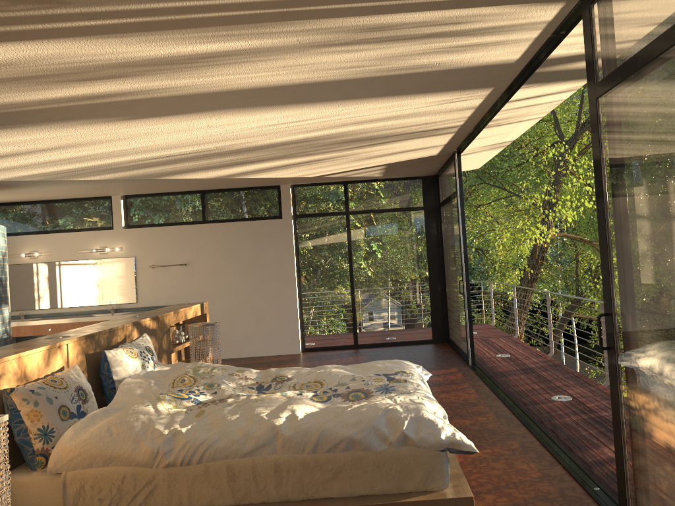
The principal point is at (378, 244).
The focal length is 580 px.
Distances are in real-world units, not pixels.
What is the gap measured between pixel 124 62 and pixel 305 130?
1.88 m

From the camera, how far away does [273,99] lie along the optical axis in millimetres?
3226

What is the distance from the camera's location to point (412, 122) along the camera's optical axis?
4.64 meters

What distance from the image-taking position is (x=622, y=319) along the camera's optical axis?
2547 mm

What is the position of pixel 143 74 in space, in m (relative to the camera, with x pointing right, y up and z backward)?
(-1.00, 0.72, -2.48)

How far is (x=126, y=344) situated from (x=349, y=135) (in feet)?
7.31

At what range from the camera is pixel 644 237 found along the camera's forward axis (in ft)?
7.54

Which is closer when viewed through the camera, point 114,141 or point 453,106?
point 114,141

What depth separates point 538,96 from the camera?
4.80m

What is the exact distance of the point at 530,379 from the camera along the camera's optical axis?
5.83m

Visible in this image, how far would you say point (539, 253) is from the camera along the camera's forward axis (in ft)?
38.9

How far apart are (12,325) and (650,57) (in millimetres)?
8445

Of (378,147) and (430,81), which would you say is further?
(378,147)

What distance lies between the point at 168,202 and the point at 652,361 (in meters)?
7.62

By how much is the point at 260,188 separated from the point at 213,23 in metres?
6.56

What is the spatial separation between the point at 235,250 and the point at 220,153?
442 centimetres

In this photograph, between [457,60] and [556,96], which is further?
[556,96]

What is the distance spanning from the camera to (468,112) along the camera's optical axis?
4774mm

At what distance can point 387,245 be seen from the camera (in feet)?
28.4

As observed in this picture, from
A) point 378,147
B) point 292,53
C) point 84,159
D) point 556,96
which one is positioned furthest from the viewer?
point 378,147

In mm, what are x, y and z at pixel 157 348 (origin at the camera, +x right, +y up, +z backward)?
(-1757, -826, -4629)

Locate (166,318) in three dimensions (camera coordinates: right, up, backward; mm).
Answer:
(-1775, -622, -4880)

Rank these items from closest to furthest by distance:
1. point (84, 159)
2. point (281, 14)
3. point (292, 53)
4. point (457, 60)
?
point (281, 14) → point (292, 53) → point (457, 60) → point (84, 159)
